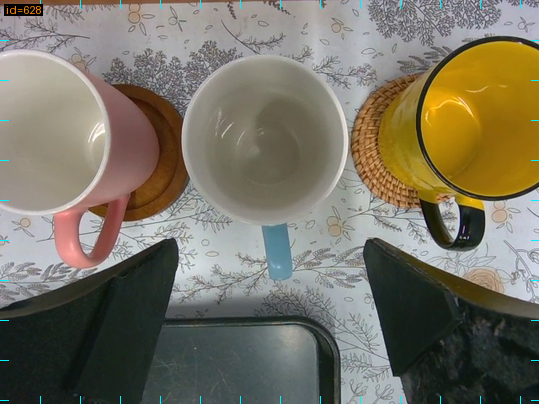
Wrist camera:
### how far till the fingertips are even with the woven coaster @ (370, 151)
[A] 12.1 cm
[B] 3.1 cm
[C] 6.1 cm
[A]

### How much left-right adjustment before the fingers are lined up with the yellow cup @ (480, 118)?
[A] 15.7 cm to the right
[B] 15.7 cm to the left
[A]

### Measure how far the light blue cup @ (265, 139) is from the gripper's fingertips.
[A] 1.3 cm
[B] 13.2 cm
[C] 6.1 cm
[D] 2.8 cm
[B]

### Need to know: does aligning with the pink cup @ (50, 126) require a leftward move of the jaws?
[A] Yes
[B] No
[A]

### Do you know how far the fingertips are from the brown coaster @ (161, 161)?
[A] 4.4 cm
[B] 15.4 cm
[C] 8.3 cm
[B]

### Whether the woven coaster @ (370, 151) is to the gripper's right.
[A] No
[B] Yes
[B]

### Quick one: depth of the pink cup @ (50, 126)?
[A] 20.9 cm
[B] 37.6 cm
[A]

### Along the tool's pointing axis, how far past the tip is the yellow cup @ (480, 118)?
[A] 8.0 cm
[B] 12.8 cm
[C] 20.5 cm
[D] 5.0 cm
[B]

